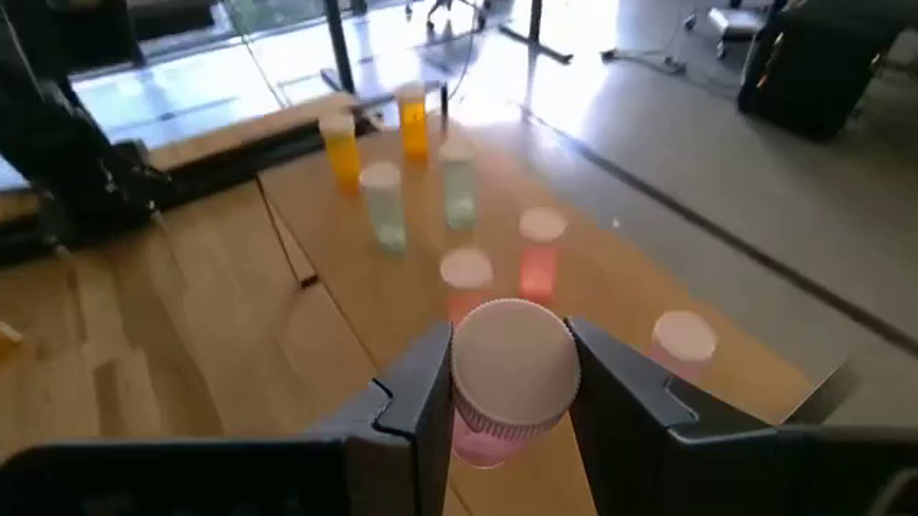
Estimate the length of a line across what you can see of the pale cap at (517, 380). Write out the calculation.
Real size: about 2.7 cm
Endpoints: (502, 298), (528, 435)
Apparent size = sqrt((528 - 502)^2 + (435 - 298)^2) = 139 px
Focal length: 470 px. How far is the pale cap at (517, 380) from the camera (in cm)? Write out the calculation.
Distance = focal length * real size / apparent size = 470 * 2.7 / 139 = 9.1 cm
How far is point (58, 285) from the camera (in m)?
0.52
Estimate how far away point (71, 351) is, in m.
0.46
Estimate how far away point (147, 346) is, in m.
0.46
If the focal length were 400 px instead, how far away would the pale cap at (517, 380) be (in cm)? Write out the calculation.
Distance = focal length * real size / apparent size = 400 * 2.7 / 139 = 7.8 cm
